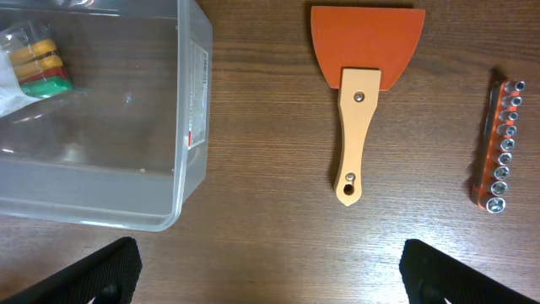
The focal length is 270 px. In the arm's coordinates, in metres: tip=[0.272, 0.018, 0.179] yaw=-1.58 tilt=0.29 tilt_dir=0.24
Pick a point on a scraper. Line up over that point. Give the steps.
Scraper: pixel (361, 93)
Spot straight below the gripper: (282, 158)
Error right in the picture: about 0.072 m
Error up in the picture: about 0.065 m
Picture right, in the arm's axes = (cos(yaw), sin(yaw)) = (cos(-1.58), sin(-1.58)) = (-0.009, -1.000)
Picture up, in the arm's axes = (-sin(yaw), cos(yaw)) = (1.000, -0.009)
Move = error right * picture right + error up * picture up = 0.072 * (-0.009, -1.000) + 0.065 * (1.000, -0.009) = (0.064, -0.073) m
Target = tip + move = (0.272, 0.018) + (0.064, -0.073) = (0.336, -0.055) m
Distance to move = sqrt(0.064^2 + (-0.073)^2) = 0.097 m
Lined up already (within 0.02 m)? 0.097 >= 0.02, so no
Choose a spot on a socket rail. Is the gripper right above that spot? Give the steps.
Socket rail: pixel (499, 144)
Spot straight below the gripper: (282, 158)
Error right in the picture: about 0.198 m
Error up in the picture: about 0.019 m
Picture right, in the arm's axes = (cos(yaw), sin(yaw)) = (cos(-1.58), sin(-1.58)) = (-0.009, -1.000)
Picture up, in the arm's axes = (-sin(yaw), cos(yaw)) = (1.000, -0.009)
Move = error right * picture right + error up * picture up = 0.198 * (-0.009, -1.000) + 0.019 * (1.000, -0.009) = (0.017, -0.198) m
Target = tip + move = (0.272, 0.018) + (0.017, -0.198) = (0.289, -0.180) m
Distance to move = sqrt(0.017^2 + (-0.198)^2) = 0.199 m
Lined up (within 0.02 m)? 0.199 >= 0.02, so no
